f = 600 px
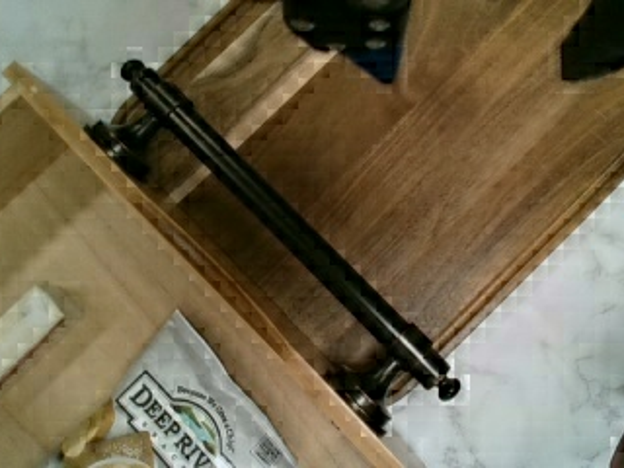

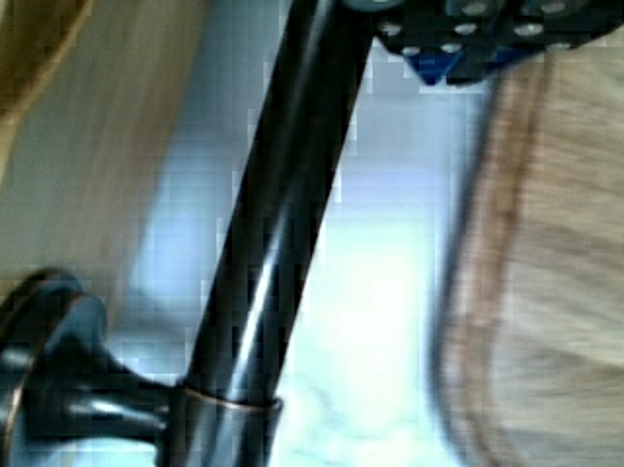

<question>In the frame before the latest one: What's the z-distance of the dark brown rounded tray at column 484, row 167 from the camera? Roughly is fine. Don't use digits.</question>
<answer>Forty-five centimetres</answer>
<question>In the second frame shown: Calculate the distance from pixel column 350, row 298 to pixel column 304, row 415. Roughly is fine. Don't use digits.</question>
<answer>Five centimetres</answer>
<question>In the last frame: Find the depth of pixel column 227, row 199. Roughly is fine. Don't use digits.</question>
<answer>Twenty-two centimetres</answer>
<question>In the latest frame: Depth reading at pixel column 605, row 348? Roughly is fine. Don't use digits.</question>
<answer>Twenty-one centimetres</answer>
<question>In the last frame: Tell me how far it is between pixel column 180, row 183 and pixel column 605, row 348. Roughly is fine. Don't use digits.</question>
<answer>Sixteen centimetres</answer>
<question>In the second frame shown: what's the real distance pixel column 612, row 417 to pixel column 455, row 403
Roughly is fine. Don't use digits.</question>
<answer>Five centimetres</answer>
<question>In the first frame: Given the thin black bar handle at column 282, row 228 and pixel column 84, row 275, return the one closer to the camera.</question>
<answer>The thin black bar handle at column 282, row 228</answer>
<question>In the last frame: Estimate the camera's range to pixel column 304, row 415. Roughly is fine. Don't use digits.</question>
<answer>Twenty-two centimetres</answer>
